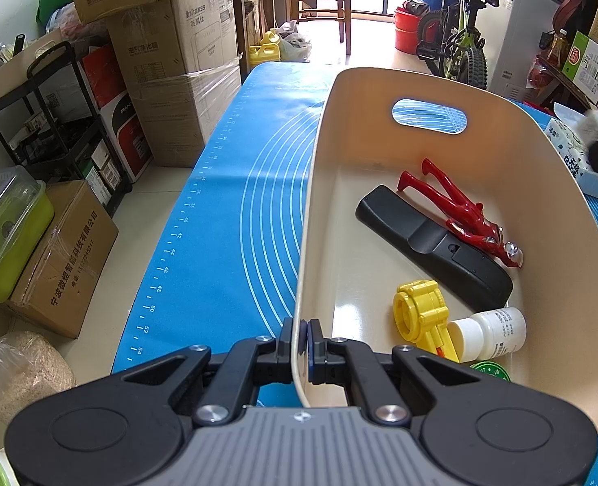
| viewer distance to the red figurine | 10.1 inches |
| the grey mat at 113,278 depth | no grey mat in this image |
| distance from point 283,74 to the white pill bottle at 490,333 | 20.0 inches |
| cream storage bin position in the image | 518,158 |
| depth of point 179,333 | 8.9 inches |
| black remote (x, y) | 433,247 |
